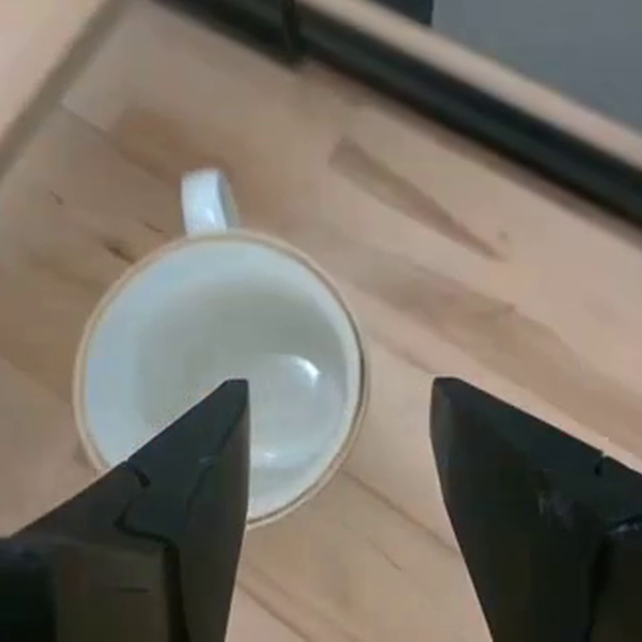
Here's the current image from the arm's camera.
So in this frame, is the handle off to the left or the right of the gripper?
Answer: left
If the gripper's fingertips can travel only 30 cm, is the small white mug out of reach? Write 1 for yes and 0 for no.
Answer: 0
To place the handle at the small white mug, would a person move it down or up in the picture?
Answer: down
